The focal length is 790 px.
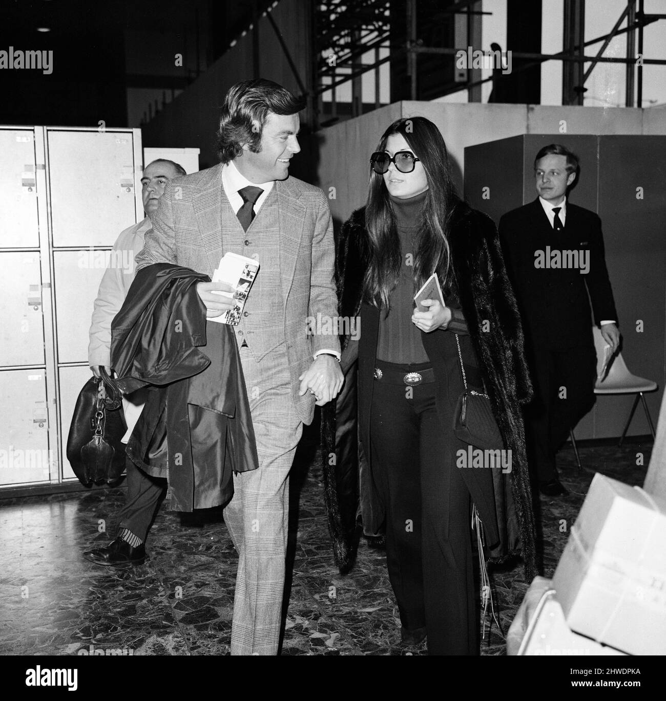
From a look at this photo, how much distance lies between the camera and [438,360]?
2.67 m

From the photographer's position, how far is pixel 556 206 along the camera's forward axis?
5418mm

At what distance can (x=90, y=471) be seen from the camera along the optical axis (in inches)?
176

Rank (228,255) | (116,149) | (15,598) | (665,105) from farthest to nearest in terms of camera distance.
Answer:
(665,105) → (116,149) → (15,598) → (228,255)

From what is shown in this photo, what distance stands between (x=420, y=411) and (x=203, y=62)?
12.9 m

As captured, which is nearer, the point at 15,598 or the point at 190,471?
the point at 190,471

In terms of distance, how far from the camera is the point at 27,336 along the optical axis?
17.0ft

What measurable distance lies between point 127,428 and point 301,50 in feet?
20.7

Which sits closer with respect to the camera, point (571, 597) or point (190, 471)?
point (571, 597)

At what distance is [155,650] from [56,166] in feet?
10.9

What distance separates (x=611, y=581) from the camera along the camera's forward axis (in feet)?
5.37

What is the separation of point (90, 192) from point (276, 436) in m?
3.32

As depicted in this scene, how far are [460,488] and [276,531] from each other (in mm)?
619

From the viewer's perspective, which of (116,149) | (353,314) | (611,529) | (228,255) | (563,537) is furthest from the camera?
(116,149)

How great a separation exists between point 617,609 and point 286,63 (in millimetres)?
9372

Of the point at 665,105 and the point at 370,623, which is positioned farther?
the point at 665,105

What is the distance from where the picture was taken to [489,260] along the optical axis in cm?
271

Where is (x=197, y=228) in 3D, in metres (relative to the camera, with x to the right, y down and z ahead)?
(-0.43, -0.39, 2.54)

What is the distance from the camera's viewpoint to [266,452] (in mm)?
2559

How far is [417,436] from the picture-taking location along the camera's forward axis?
2.77 meters

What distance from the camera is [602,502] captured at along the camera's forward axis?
5.46 feet

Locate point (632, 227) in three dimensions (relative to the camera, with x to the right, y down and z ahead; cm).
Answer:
(231, -95, 614)

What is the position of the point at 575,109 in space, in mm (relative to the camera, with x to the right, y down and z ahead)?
(2172, -2168, 7133)
